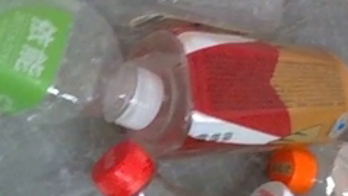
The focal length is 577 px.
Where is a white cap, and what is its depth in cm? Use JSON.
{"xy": [136, 98], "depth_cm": 29.3}
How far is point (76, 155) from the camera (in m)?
0.313
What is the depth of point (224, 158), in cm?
37.9
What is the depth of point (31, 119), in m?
0.298
